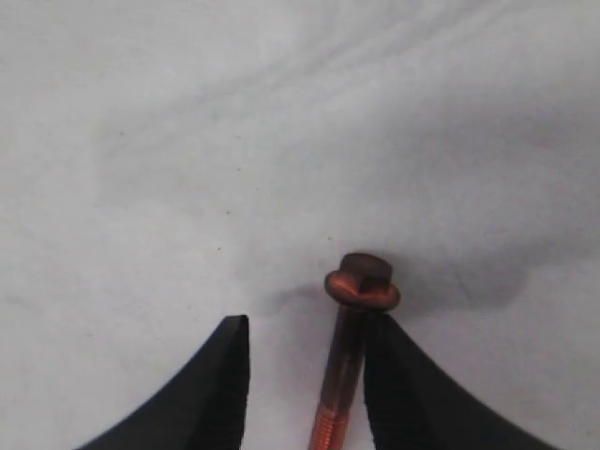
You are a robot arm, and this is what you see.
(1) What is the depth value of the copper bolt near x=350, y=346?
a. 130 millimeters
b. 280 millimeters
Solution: a
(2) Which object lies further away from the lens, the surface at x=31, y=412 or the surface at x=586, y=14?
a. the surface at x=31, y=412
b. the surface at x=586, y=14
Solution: a
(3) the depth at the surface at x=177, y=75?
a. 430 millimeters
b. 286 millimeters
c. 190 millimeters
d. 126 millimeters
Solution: d
